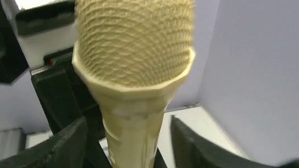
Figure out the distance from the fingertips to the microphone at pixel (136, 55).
75 millimetres
